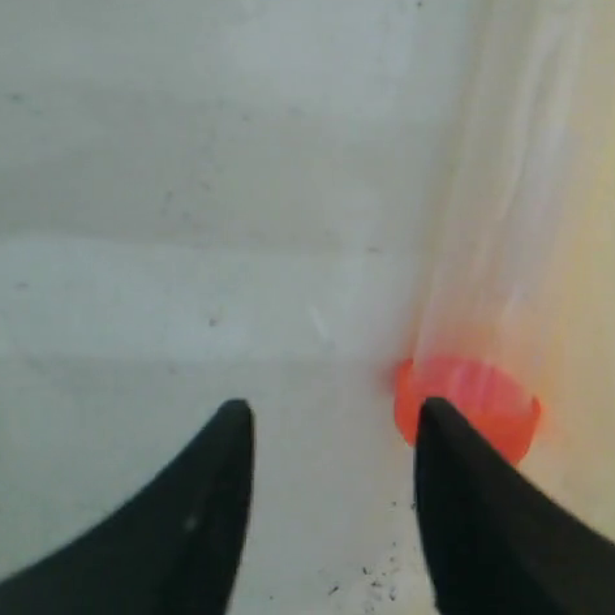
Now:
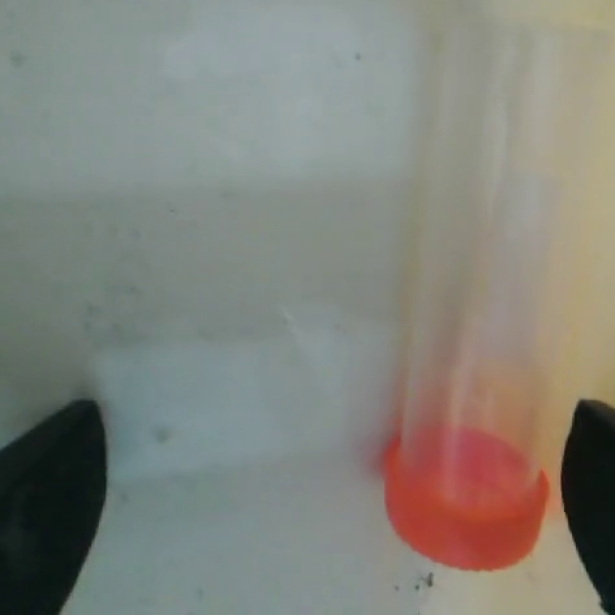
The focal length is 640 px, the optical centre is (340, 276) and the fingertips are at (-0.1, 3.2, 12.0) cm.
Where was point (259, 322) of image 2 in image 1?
[305, 236]
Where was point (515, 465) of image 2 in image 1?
[511, 388]
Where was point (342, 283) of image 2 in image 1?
[378, 211]
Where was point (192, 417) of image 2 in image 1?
[238, 310]
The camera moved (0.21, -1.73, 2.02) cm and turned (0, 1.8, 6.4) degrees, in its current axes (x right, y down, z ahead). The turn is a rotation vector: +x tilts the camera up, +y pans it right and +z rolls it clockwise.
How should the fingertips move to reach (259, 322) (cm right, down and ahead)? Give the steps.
In image 1: (305, 236)
Lens distortion: small
Without the rotation = (305, 236) rotated by (0, -1.8, -6.4) degrees = (281, 241)
Parallax in y = 241 - 322 = -81 px
Pixels from centre = 241 - 276 = -35 px
Depth = (focal length * move down - pixels from centre * move ahead) / parallax = (640 * (-1.73) - (-35) * 2.02) / (-81) = (-1107.2 - (-70.7)) / (-81) = -1036.5 / (-81) = 12.8 cm
Right of the camera = (x - centre x) * depth / focal length = (259 - 340) * 12.8 / 640 = -1.6 cm
Down from the camera = (y - centre y) * depth / focal length = (322 - 276) * 12.8 / 640 = 0.9 cm
From the fingertips = (right, down, depth) - fingertips = (-1.6, 0.9, 12.8) - (-0.1, 3.2, 12.0) = (-1.5, -2.3, 0.8) cm
Between the fingers? no
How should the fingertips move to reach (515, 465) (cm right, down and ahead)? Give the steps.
In image 1: (511, 388)
Lens distortion: small
Without the rotation = (511, 388) rotated by (0, -1.8, -6.4) degrees = (501, 369)
Parallax in y = 369 - 465 = -96 px
Pixels from centre = 369 - 276 = 93 px
Depth = (focal length * move down - pixels from centre * move ahead) / parallax = (640 * (-1.73) - 93 * 2.02) / (-96) = (-1107.2 - 187.86) / (-96) = -1295.06 / (-96) = 13.5 cm
Right of the camera = (x - centre x) * depth / focal length = (515 - 340) * 13.5 / 640 = 3.7 cm
Down from the camera = (y - centre y) * depth / focal length = (465 - 276) * 13.5 / 640 = 4.0 cm
From the fingertips = (right, down, depth) - fingertips = (3.7, 4.0, 13.5) - (-0.1, 3.2, 12.0) = (3.8, 0.8, 1.5) cm
Between the fingers? maybe
